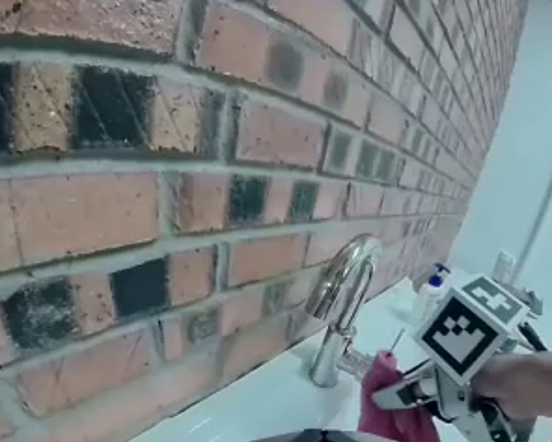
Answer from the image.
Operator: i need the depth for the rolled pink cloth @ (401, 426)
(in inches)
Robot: 9.5 inches.
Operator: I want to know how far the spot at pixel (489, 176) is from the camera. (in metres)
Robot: 1.246 metres.
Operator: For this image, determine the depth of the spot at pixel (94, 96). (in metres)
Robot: 0.147 metres.
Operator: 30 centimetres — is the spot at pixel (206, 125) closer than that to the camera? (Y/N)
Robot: Y.
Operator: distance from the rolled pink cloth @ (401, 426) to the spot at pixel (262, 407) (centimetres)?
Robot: 17.8 centimetres.
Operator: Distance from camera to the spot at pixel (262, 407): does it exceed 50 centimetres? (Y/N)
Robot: N.
